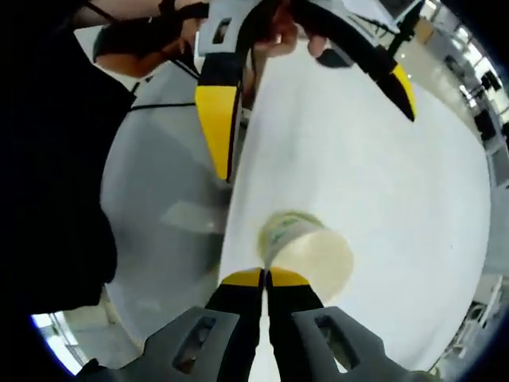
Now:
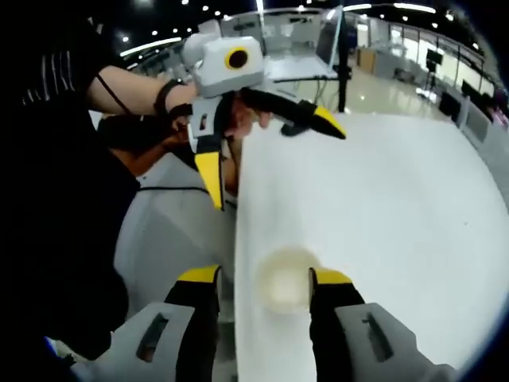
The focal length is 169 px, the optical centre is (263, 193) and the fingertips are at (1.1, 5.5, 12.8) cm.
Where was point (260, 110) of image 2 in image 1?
[314, 32]
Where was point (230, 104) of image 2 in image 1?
[271, 10]
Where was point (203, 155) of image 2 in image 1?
[210, 88]
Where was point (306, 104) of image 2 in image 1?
[384, 54]
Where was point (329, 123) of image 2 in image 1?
[404, 93]
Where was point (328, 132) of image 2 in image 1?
[396, 101]
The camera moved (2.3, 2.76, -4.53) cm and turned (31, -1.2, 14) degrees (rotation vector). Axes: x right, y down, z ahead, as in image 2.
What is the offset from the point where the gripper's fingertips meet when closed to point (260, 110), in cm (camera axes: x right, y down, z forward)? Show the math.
Same point in image 1: (314, 32)
Lens distortion: too large to triangulate
Depth: about 19.5 cm
Right of the camera: about -0.4 cm
Down from the camera: about -10.5 cm
Offset = (right, down, depth) - fingertips = (-0.4, -10.5, 19.5) - (1.1, 5.5, 12.8) = (-1.5, -16.0, 6.7) cm
Would the fingertips close on that exact spot? no
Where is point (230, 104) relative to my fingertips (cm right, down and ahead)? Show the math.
Same point in image 1: (271, 10)
Lens distortion: too large to triangulate
Depth: about 17.9 cm
Right of the camera: about -4.0 cm
Down from the camera: about -10.6 cm
Offset = (right, down, depth) - fingertips = (-4.0, -10.6, 17.9) - (1.1, 5.5, 12.8) = (-5.1, -16.1, 5.1) cm
Would the fingertips close on that exact spot? no
